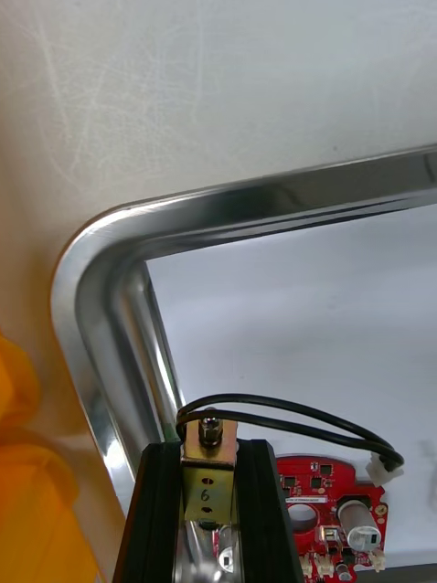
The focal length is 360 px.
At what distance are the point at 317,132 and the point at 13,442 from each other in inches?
7.94

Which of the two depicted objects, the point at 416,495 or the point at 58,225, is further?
the point at 416,495

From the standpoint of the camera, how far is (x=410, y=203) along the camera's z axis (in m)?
0.136

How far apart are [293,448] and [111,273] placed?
0.124m

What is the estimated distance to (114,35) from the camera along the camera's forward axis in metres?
0.119

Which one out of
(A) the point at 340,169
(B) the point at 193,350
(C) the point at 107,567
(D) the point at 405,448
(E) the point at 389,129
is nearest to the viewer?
(A) the point at 340,169

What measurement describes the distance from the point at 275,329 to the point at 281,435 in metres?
0.059

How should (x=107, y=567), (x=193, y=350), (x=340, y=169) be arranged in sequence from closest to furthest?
(x=340, y=169) → (x=193, y=350) → (x=107, y=567)

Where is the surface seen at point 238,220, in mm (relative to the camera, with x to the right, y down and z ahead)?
(6, -22, 111)

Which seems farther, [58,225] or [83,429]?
[83,429]

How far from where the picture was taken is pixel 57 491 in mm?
184

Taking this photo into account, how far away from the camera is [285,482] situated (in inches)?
7.24

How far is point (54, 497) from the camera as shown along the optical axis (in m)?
0.182

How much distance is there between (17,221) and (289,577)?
14.5cm

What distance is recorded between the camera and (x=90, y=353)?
0.421ft

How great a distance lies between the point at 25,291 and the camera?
0.499 ft

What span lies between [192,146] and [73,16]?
0.188 feet

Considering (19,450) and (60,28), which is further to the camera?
(19,450)

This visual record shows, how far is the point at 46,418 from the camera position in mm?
177

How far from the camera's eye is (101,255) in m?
0.116

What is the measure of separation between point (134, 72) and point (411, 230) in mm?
120

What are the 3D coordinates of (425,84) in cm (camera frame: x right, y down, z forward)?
(7.3, -7.3, 12.5)

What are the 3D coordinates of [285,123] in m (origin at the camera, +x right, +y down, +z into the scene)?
(0.024, -0.061, 0.129)
